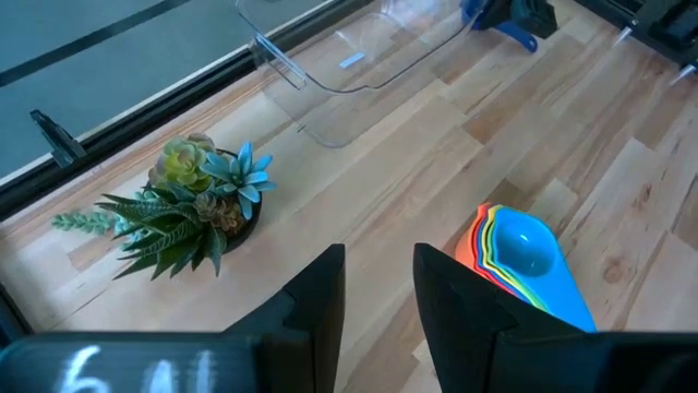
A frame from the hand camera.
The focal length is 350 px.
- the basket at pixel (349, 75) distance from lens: 46.8 cm
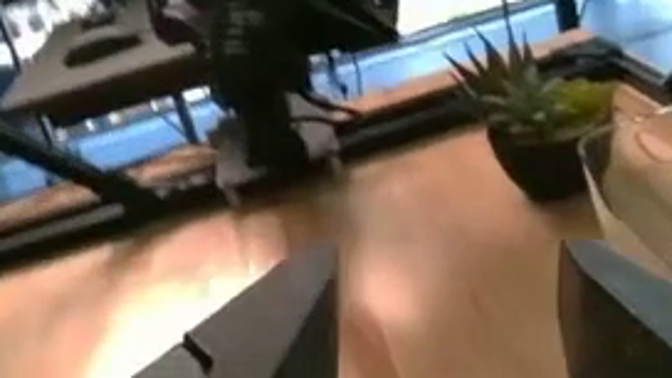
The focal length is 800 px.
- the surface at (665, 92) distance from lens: 72.1 cm
